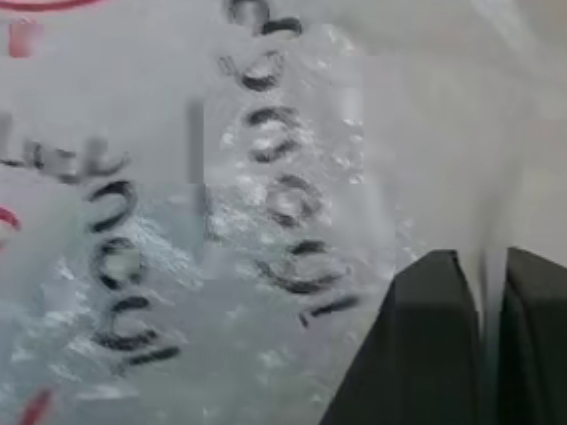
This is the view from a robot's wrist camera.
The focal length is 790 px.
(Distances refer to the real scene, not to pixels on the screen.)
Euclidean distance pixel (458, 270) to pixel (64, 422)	75 millimeters.
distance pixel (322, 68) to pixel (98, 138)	43 millimeters.
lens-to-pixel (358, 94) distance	122 millimeters.
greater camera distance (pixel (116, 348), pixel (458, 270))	Pixel (116, 348).
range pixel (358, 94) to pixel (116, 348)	56 millimeters.
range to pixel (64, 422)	130 millimeters.
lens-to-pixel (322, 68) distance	125 millimeters.
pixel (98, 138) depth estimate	143 millimeters.
